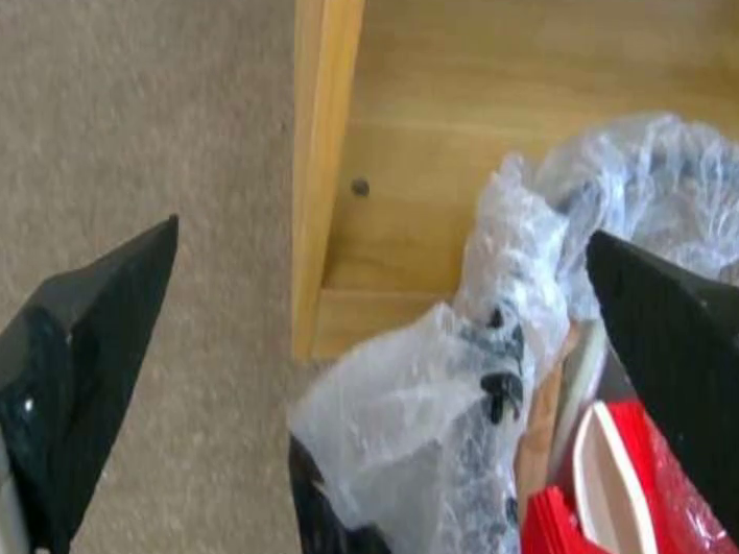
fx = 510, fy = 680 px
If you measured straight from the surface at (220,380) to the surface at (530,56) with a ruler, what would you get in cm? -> 35.0 centimetres
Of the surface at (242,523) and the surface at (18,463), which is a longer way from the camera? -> the surface at (242,523)
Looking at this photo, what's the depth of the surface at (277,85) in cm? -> 52.2 centimetres
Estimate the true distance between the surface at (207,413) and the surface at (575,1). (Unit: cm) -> 46.3 centimetres
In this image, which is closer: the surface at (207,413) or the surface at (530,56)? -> the surface at (207,413)
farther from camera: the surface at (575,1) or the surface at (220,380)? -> the surface at (575,1)
